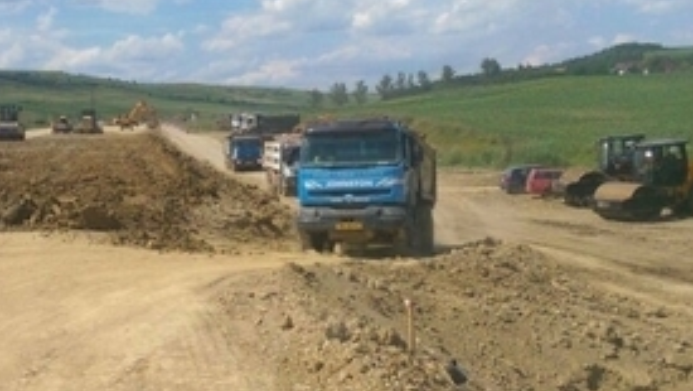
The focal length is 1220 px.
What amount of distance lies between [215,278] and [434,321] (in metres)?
2.93

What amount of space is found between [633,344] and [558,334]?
2.69 feet

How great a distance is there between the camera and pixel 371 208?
20515mm

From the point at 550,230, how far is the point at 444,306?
16.1m

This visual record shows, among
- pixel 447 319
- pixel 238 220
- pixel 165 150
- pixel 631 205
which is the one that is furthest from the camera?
pixel 165 150

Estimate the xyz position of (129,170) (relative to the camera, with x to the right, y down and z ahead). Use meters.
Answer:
(-7.21, -0.83, 40.21)

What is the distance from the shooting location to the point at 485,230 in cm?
2973

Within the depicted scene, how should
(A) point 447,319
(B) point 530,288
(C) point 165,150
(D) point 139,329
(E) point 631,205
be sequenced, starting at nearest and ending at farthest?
(D) point 139,329, (A) point 447,319, (B) point 530,288, (E) point 631,205, (C) point 165,150

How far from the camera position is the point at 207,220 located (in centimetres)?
2645

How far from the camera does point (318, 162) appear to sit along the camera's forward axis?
21001 millimetres

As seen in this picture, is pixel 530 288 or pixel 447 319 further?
pixel 530 288

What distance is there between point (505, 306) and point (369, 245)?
605 cm

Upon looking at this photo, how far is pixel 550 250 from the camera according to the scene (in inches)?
1010

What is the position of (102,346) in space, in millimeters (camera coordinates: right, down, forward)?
(-2195, 1367, 10864)

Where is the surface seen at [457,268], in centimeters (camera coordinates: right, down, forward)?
(158, 105, 1812)

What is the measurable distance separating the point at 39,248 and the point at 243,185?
22.0 m

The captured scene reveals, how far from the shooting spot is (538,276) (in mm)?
18692

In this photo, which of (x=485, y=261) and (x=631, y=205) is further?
(x=631, y=205)

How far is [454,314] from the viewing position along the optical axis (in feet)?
46.5

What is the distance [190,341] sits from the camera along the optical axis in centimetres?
1100

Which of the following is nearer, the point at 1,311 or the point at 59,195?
the point at 1,311

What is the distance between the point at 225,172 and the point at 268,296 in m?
38.2

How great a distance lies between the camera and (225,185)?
38.7 meters
